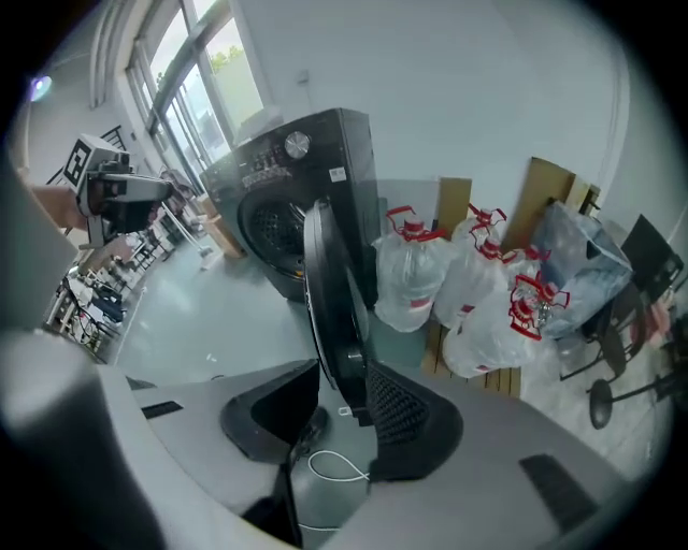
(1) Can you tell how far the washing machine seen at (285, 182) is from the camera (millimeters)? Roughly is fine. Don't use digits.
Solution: Four hundred two millimetres.
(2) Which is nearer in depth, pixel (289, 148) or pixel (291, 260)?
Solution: Pixel (289, 148).
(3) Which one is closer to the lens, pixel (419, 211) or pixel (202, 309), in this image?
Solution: Pixel (419, 211).
